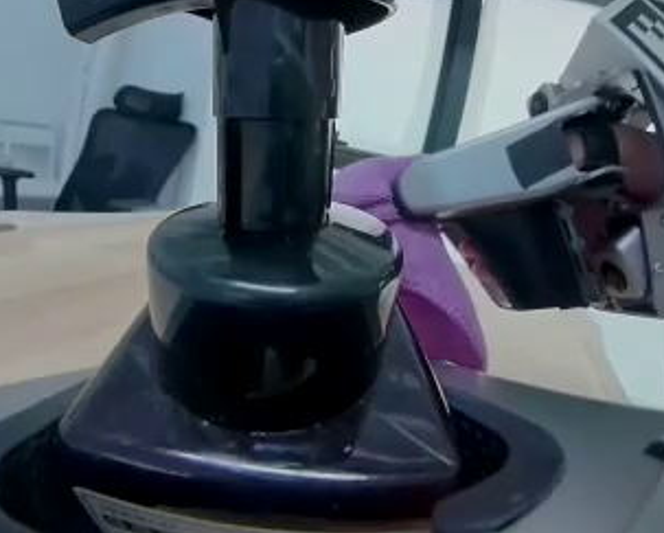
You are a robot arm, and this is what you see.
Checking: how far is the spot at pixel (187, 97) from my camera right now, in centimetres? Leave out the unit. 122.8
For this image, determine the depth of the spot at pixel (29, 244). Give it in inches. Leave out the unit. 10.1
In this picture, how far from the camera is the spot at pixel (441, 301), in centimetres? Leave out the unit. 14.0
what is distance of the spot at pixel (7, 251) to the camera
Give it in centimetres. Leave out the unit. 22.7
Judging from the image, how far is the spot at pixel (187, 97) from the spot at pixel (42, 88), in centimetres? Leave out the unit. 94.2
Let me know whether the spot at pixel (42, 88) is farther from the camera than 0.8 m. yes
